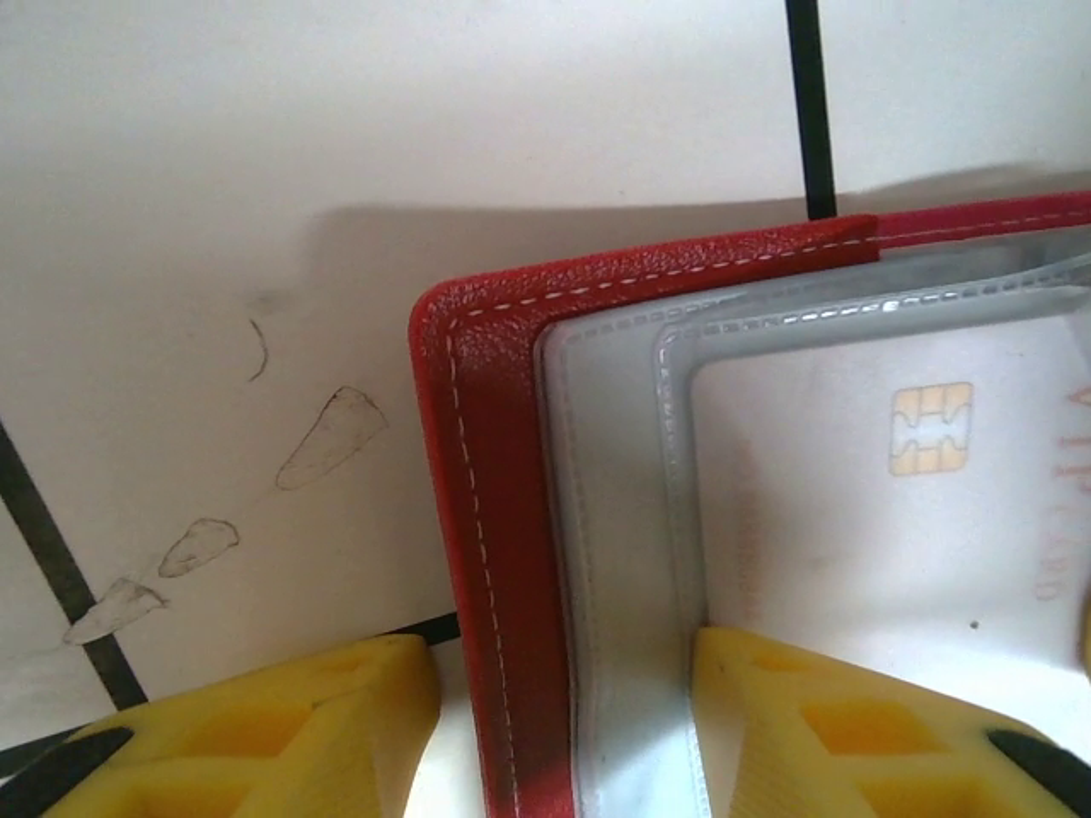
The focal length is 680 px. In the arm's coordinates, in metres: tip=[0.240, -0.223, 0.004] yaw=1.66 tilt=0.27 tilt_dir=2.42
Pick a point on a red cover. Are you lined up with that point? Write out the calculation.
Red cover: pixel (474, 328)
Spot straight below the gripper: (552, 658)
Error right in the picture ≈ -0.010 m
Error up in the picture ≈ 0.047 m
Picture right, in the arm's axes = (cos(yaw), sin(yaw)) = (cos(1.66), sin(1.66)) = (-0.089, 0.996)
Picture up, in the arm's axes = (-sin(yaw), cos(yaw)) = (-0.996, -0.089)
Move = error right × picture right + error up × picture up = -0.010 × (-0.089, 0.996) + 0.047 × (-0.996, -0.089) = (-0.046, -0.014) m
Target = tip + move = (0.240, -0.223) + (-0.046, -0.014) = (0.194, -0.237) m
Length of the move = √((-0.046)² + (-0.014)²) = 0.048 m
Lined up (within 0.02 m)? 0.048 ≥ 0.02, so no
